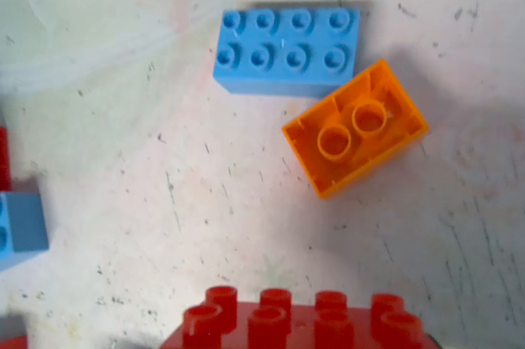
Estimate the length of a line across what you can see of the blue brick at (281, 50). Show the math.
True size ≈ 6.1 cm
Opposite edges: (217, 47), (355, 54)
Size in the image = sqrt((355 - 217)^2 + (54 - 47)^2) = 138 px
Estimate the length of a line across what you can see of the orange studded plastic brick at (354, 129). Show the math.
True size ≈ 4.9 cm
Opposite edges: (301, 165), (407, 94)
Size in the image = sqrt((407 - 301)^2 + (165 - 94)^2) = 128 px
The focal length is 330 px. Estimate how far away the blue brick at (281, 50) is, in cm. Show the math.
Distance = focal length * true size / size in the image = 330 * 6.1 / 138 = 14.6 cm
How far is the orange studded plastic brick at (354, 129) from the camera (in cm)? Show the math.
Distance = focal length * true size / size in the image = 330 * 4.9 / 128 = 12.6 cm
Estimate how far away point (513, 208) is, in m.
0.132
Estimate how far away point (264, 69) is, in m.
0.143
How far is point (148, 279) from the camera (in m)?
0.166
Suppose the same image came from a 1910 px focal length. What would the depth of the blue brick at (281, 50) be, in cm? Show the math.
Distance = focal length * true size / size in the image = 1910 * 6.1 / 138 = 84.4 cm
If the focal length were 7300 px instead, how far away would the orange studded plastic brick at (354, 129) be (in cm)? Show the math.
Distance = focal length * true size / size in the image = 7300 * 4.9 / 128 = 279.5 cm
